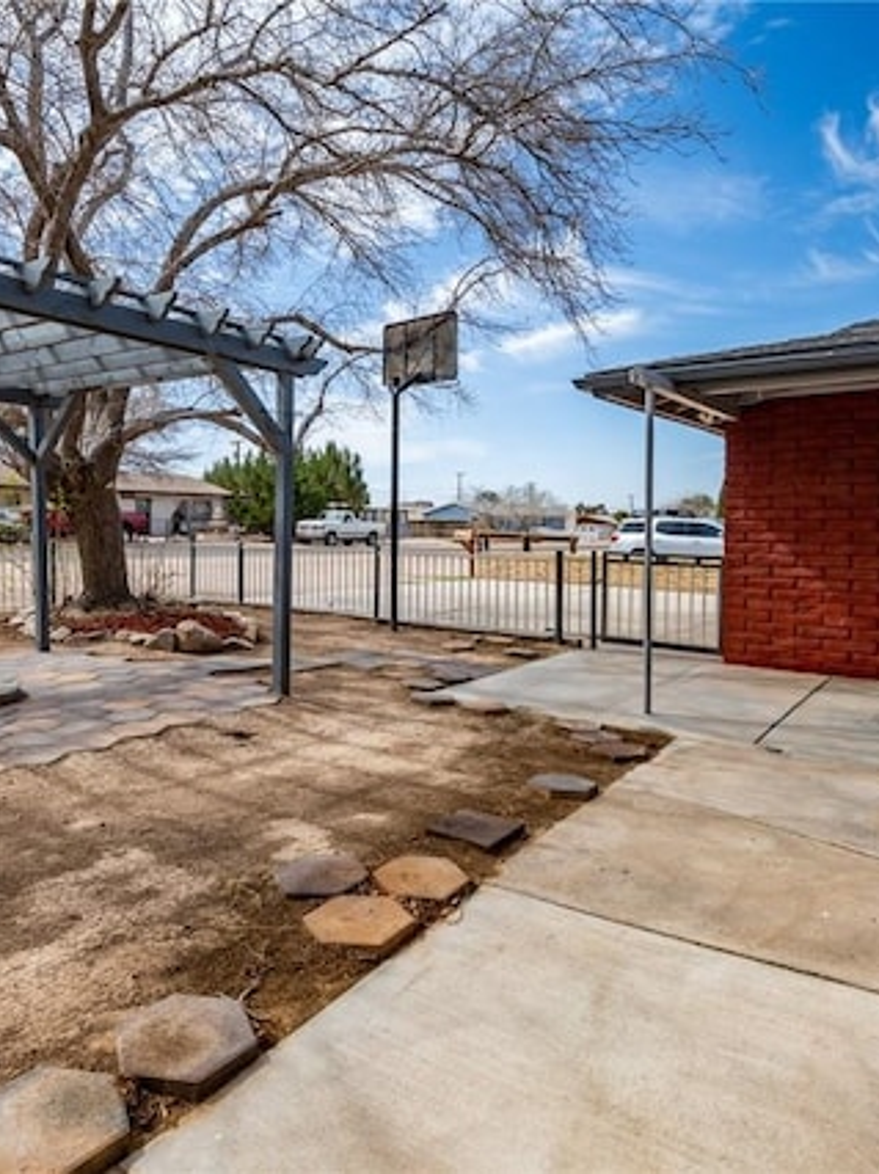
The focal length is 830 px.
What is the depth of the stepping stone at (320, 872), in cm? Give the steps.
Opposite edges: (273, 880), (367, 871)
Physical span: about 34.9 cm
Apparent span = sqrt((367 - 273)^2 + (880 - 871)^2) = 94 px
Distance = focal length * physical span / apparent span = 830 * 34.9 / 94 = 308.2 cm
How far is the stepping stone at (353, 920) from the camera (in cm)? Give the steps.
Opposite edges: (302, 924), (418, 924)
Physical span: about 37.5 cm
Apparent span = 418 - 302 = 116 px
Distance = focal length * physical span / apparent span = 830 * 37.5 / 116 = 268.3 cm
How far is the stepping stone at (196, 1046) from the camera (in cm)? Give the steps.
Opposite edges: (112, 1043), (261, 1043)
Physical span: about 36.3 cm
Apparent span = 261 - 112 = 149 px
Distance = focal length * physical span / apparent span = 830 * 36.3 / 149 = 202.2 cm
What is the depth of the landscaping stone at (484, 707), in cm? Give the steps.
Opposite edges: (458, 702), (511, 710)
Physical span: about 38.1 cm
Apparent span = sqrt((511 - 458)^2 + (710 - 702)^2) = 54 px
Distance = focal length * physical span / apparent span = 830 * 38.1 / 54 = 585.6 cm
